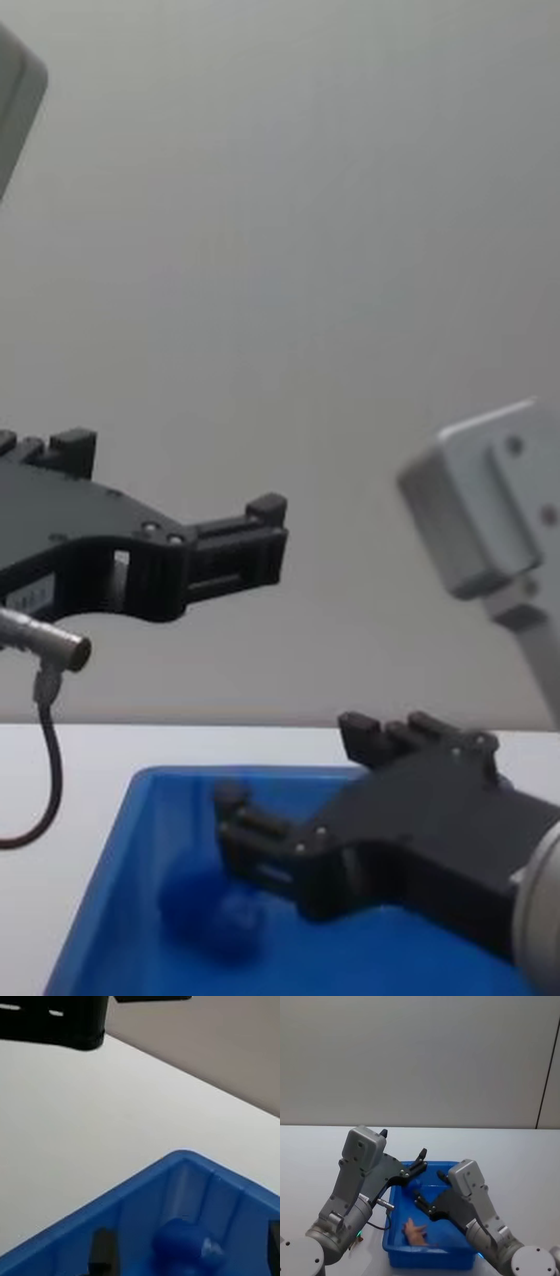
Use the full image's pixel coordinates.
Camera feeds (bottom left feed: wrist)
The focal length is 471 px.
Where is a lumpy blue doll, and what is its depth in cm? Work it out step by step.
Position in the image: (185, 1261)
Endpoints: (158, 1268), (223, 1252)
Apparent size = √((223 − 158)² + (1268 − 1252)²) = 67 px
True size ≈ 4.2 cm
Distance from the camera = focal length × true size / apparent size = 471 × 4.2 / 67 = 29.5 cm
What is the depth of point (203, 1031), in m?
0.567
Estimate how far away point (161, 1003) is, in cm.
58.8
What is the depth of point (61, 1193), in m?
0.367
